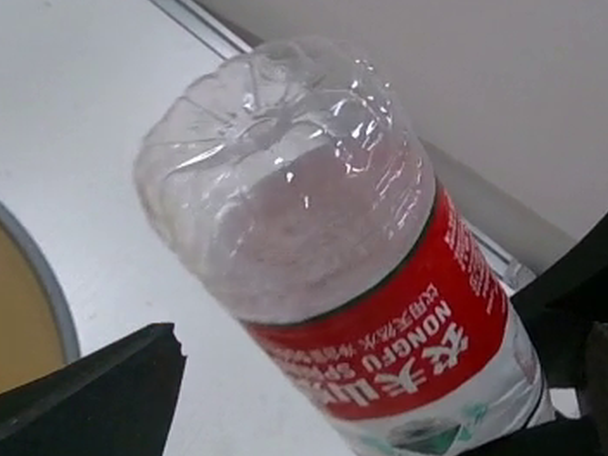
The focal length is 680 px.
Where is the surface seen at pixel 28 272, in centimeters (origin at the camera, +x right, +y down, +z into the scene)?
(-10.8, 1.8, 28.6)

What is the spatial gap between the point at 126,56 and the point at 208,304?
27.1cm

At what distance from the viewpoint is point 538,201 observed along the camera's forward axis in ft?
2.520

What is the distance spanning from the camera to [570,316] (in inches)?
8.49

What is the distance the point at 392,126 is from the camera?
151 millimetres

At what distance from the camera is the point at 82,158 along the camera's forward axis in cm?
61.5

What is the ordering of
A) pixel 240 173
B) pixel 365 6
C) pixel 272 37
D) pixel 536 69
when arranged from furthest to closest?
1. pixel 272 37
2. pixel 365 6
3. pixel 536 69
4. pixel 240 173

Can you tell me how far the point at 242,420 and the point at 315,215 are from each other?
1.425 feet

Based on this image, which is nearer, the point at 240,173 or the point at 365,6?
the point at 240,173

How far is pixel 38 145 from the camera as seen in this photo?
0.605 metres

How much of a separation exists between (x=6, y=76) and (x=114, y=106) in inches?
3.49

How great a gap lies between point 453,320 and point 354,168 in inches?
1.88

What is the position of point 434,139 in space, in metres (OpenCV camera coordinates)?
(0.153, -0.104, 0.784)

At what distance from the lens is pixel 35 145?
1.979 feet

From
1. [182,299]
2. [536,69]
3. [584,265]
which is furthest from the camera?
[536,69]

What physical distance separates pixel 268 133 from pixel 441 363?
7.1cm

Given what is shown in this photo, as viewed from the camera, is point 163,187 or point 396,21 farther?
point 396,21

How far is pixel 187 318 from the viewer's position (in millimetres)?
574

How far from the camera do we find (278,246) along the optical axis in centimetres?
14.5

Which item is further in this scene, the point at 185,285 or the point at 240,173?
the point at 185,285

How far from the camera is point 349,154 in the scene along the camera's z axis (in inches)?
5.69

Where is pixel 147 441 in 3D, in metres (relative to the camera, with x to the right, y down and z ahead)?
(-0.030, 0.042, 0.135)

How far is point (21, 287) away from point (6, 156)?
332 millimetres
